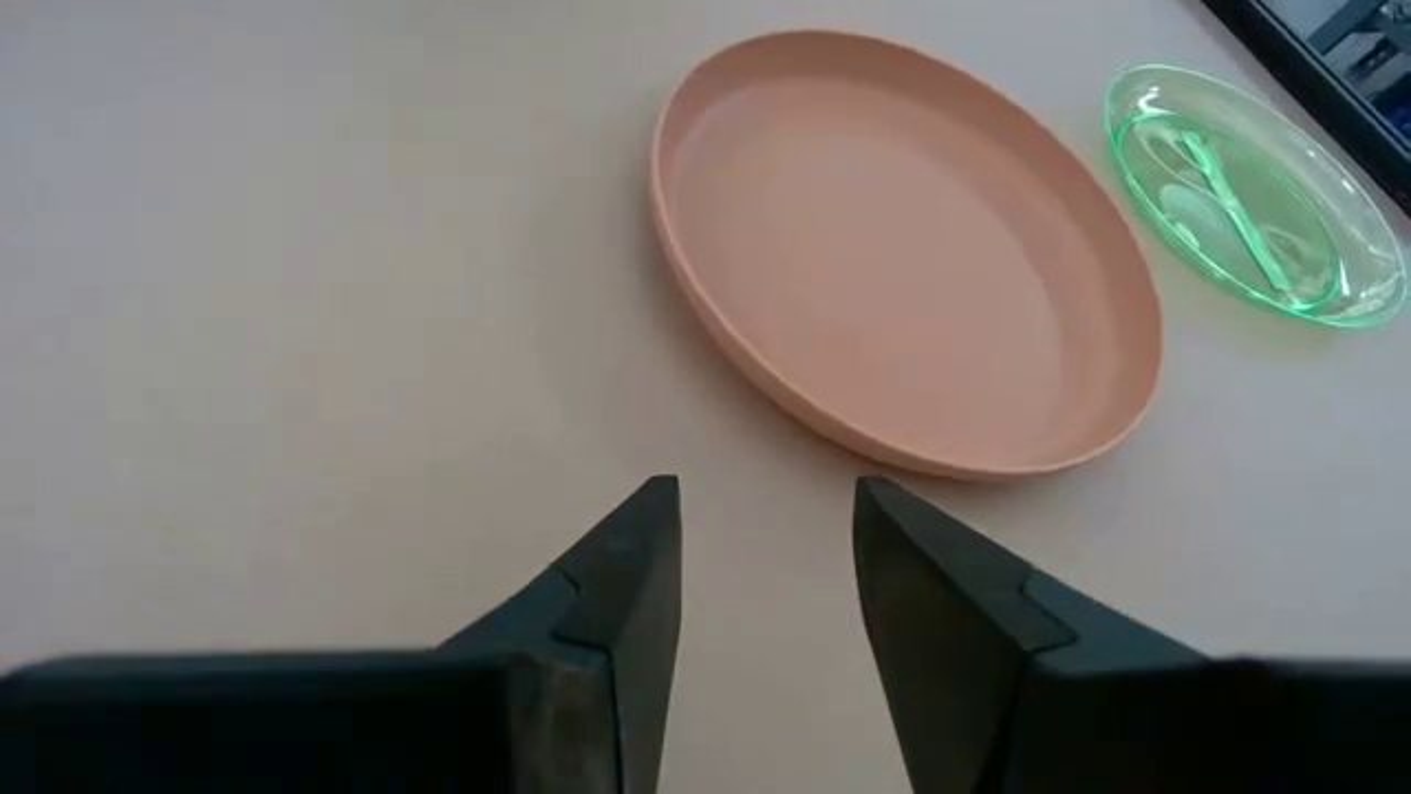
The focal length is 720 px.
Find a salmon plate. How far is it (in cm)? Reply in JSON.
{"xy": [905, 243], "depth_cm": 25.7}
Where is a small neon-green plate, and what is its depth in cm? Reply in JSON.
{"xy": [1253, 188], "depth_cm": 35.1}
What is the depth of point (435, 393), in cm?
18.1
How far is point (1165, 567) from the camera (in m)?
0.221
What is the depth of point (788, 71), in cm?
27.3
